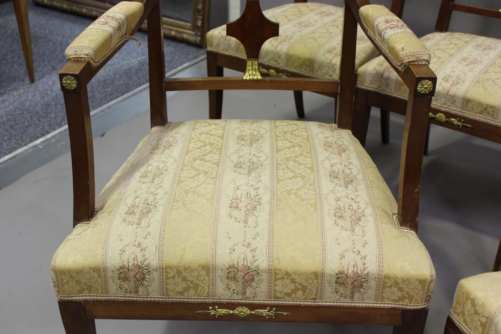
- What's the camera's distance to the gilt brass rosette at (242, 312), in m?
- The camera is 0.975 m from the gilt brass rosette at (242, 312).
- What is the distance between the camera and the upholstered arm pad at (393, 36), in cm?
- 98.2 cm from the camera.
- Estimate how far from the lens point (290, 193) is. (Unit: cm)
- Roughly 100.8 cm.
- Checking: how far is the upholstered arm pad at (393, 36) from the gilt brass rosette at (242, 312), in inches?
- Straight line: 17.9 in.
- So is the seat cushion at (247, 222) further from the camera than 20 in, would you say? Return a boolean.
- true
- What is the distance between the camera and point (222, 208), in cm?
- The camera is 98.4 cm from point (222, 208).
